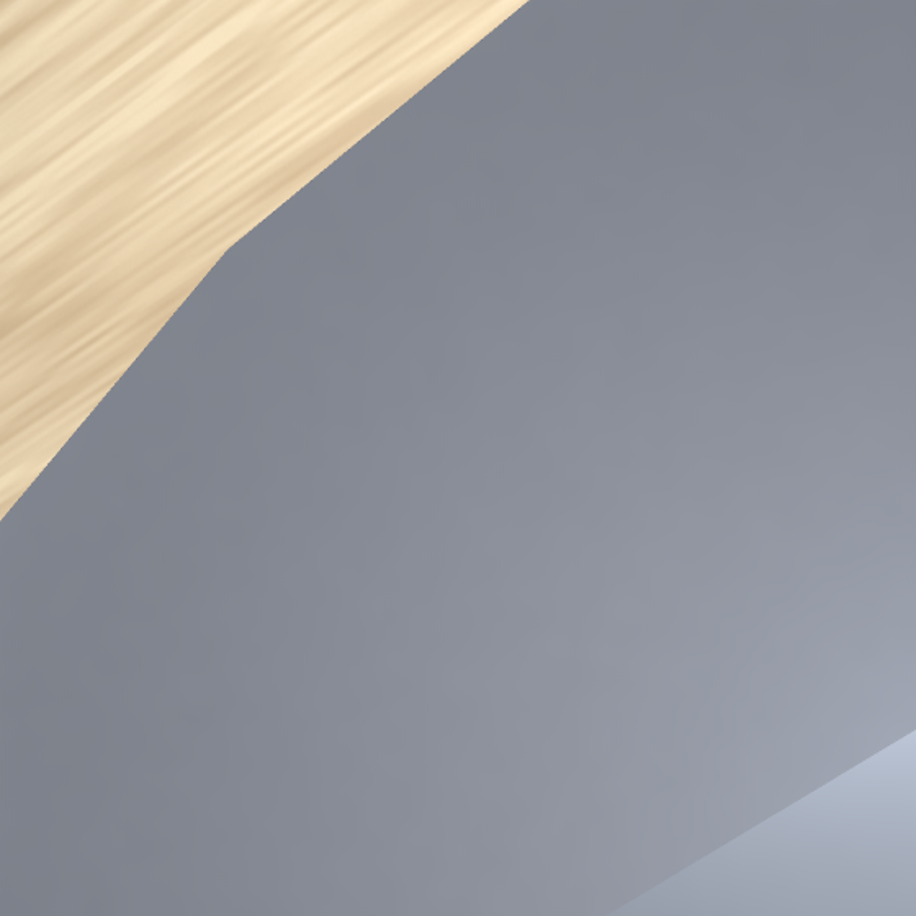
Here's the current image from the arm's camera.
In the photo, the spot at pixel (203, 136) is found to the left of the gripper.
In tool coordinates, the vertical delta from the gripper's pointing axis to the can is 82 mm up.
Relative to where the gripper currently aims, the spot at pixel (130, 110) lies 82 mm left and 141 mm up.
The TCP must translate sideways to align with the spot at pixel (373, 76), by 24 mm left.
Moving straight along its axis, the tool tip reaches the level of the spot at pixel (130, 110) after 31 mm.
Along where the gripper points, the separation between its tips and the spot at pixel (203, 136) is 31 mm.
